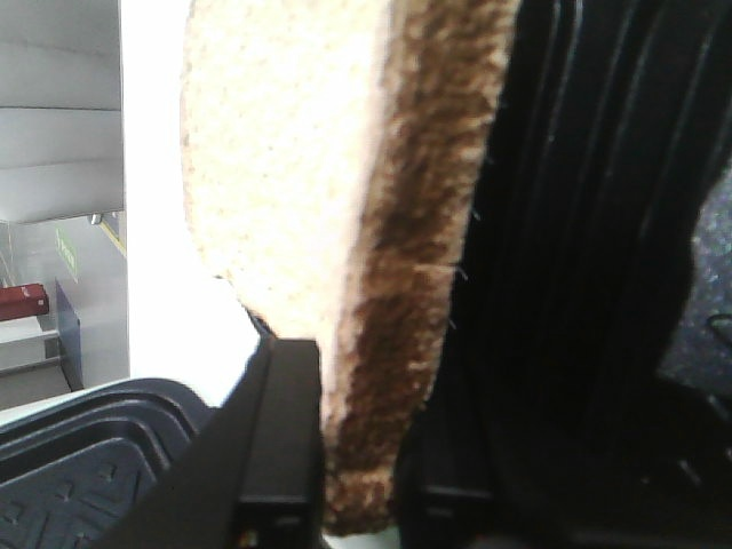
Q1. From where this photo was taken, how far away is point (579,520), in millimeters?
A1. 66

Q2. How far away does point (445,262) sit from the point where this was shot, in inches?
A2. 3.1

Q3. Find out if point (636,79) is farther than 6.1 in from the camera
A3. Nope

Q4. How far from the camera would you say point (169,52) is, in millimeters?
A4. 376

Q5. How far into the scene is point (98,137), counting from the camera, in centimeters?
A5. 124.2

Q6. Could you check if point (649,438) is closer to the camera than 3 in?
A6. Nope

